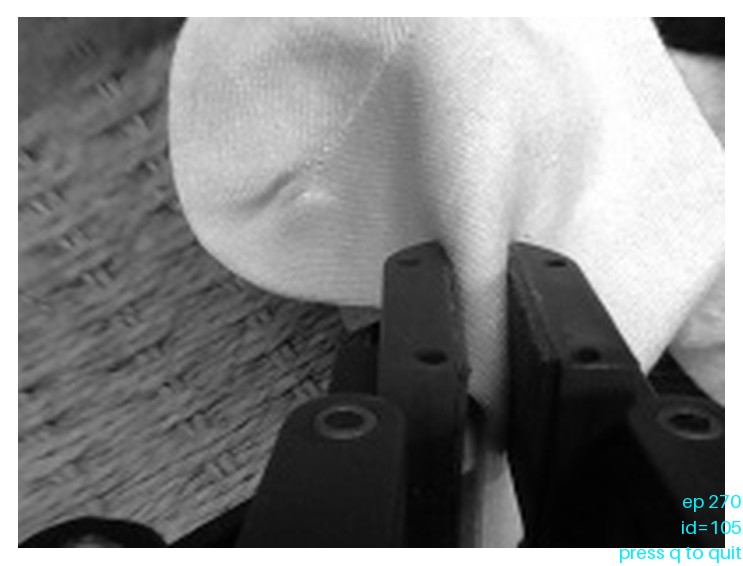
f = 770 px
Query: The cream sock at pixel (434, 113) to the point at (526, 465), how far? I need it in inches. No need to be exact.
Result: Roughly 2 inches
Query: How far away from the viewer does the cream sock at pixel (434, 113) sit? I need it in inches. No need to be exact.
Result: Roughly 4 inches
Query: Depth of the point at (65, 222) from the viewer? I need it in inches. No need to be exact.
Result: Roughly 7 inches
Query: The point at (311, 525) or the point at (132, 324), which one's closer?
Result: The point at (311, 525)
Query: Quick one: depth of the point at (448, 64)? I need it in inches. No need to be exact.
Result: Roughly 4 inches
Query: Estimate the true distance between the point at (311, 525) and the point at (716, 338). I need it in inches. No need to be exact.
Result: Roughly 5 inches
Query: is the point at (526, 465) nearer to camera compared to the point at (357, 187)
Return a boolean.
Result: True
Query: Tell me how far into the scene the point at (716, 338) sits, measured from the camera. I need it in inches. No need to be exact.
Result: Roughly 6 inches
